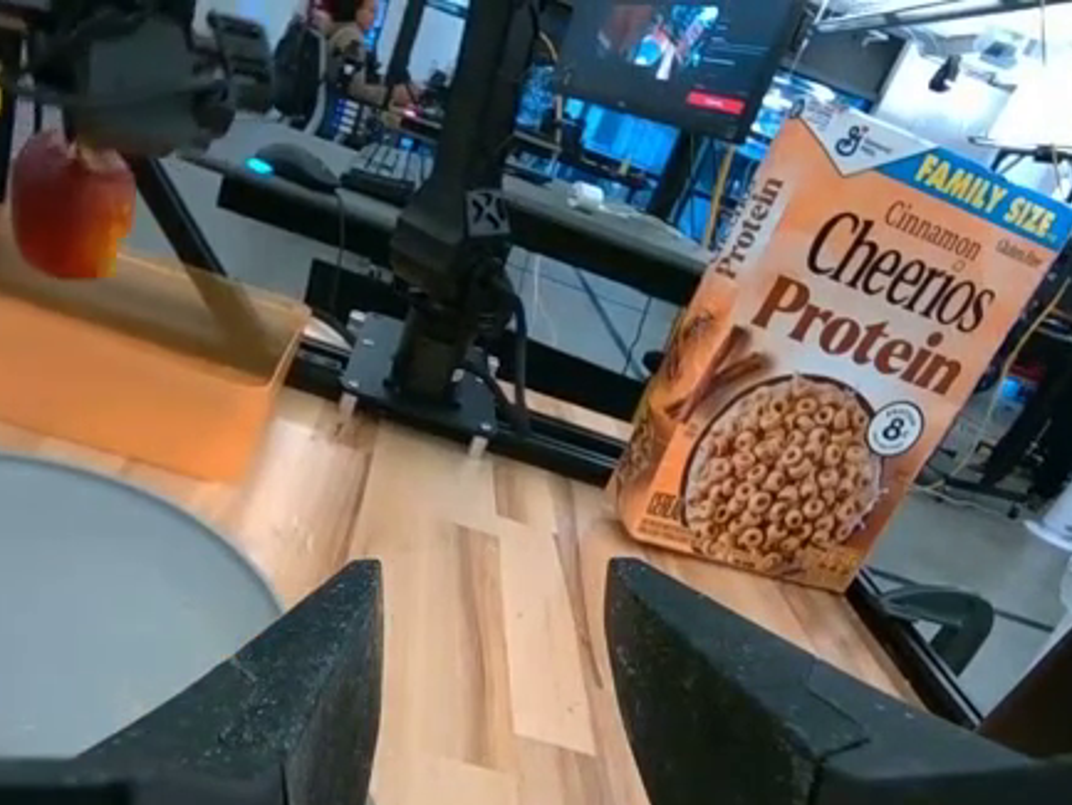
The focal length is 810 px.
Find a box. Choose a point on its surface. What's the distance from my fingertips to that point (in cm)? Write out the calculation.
Where the fingertips would meet: pixel (505, 589), depth ≈ 10.9 cm
Box: pixel (882, 263), depth ≈ 50.2 cm
Ahead = object depth − fingertip depth = 50.2 − 10.9 = 39.3 cm
Right of the fingertips ≈ 27.6 cm
Down from the fingertips ≈ -13.7 cm
Straight-line distance = √(ahead² + right² + down²) = √(39.3² + 27.6² + (-13.7)²) = 49.9 cm
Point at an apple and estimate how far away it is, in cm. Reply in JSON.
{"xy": [73, 184], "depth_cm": 46.4}
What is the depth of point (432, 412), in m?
0.625
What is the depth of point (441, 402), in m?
0.644
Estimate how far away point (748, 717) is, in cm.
7.2
